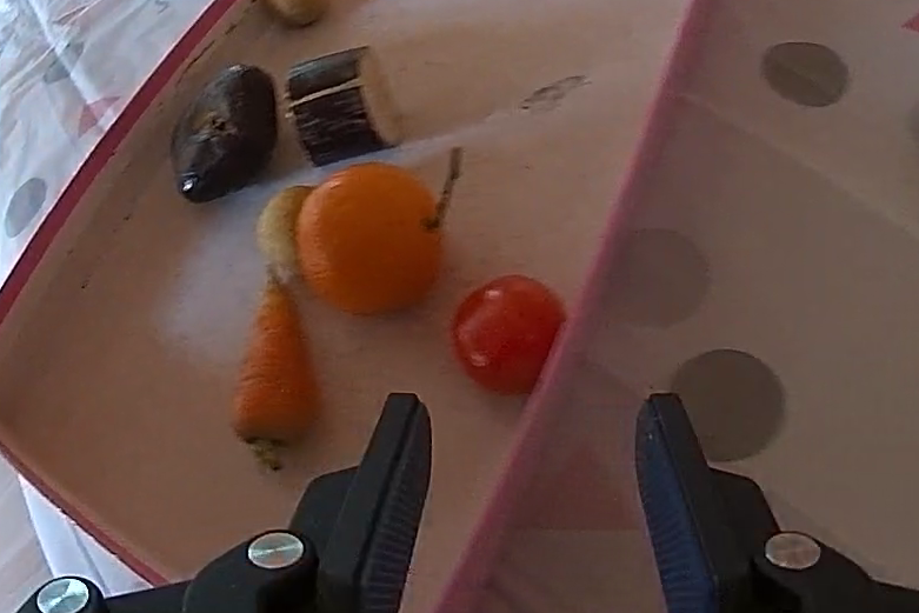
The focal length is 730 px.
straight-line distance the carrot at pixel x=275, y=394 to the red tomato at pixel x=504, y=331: 6.3 cm
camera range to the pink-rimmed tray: 25.8 cm
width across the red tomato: 2.5 cm
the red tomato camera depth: 16.8 cm
